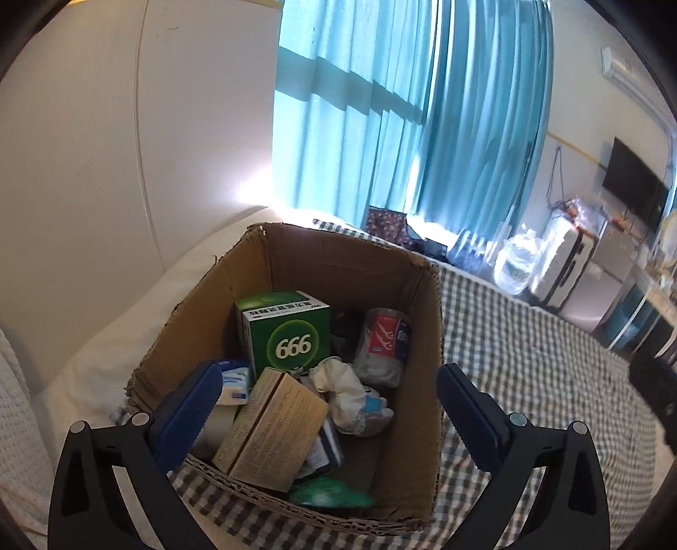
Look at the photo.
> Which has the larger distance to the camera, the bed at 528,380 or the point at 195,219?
The point at 195,219.
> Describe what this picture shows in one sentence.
An open cardboard box holding small packages and a bottle sits on a checkered cloth between two gripper fingers, in a room with blue curtains and a wall-mounted screen.
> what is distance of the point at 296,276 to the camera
36.2 centimeters.
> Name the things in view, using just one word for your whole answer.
Assortment
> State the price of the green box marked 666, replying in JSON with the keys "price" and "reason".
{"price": null, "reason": "The photo doesn't show what the box costs, so I can't tell."}
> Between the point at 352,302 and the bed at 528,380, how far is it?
33.0 centimeters.
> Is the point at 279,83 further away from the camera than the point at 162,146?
Yes.
